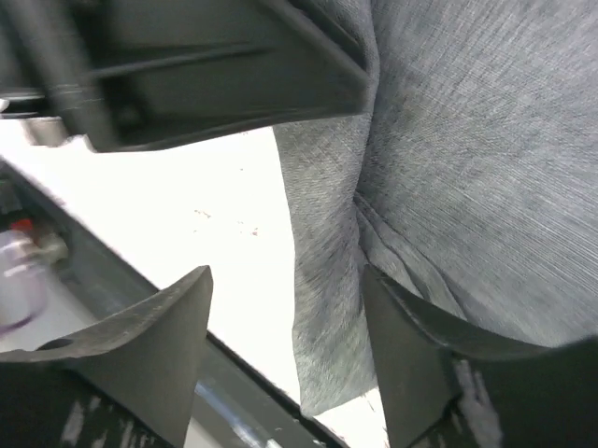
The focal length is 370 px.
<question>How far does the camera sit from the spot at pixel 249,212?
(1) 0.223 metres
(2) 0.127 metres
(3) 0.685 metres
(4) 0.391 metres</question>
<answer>1</answer>
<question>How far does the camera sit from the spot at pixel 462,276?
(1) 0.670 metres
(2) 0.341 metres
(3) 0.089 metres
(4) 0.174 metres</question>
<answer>4</answer>
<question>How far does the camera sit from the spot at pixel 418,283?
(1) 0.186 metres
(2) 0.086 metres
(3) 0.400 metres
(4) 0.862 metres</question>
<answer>1</answer>
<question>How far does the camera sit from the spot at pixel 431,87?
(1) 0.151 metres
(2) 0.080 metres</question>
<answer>1</answer>
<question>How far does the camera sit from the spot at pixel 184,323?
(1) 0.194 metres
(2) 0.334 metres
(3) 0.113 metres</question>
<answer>3</answer>
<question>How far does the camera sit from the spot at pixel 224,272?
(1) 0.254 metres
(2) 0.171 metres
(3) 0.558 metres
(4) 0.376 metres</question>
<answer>1</answer>
